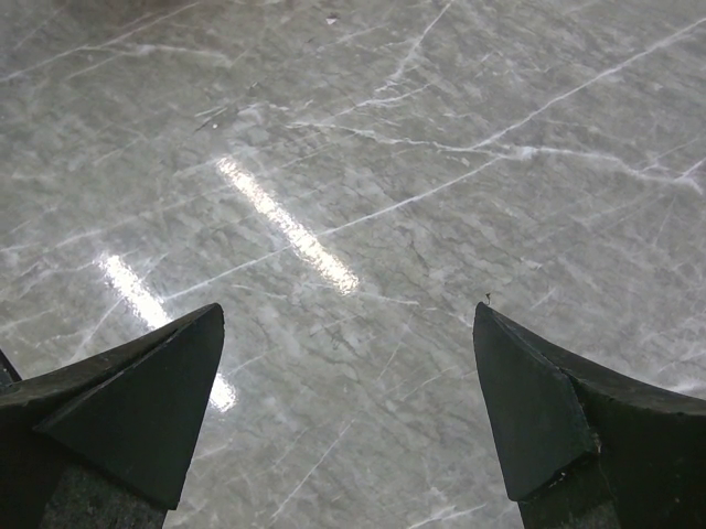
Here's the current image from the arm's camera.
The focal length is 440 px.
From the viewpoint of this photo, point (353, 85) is 16in away.
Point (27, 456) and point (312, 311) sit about 11in from each other.
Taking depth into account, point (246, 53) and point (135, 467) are 16in apart.
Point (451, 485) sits 12in from the camera.
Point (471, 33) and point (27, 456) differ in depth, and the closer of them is point (27, 456).
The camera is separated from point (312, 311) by 14in.
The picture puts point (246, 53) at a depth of 17in.
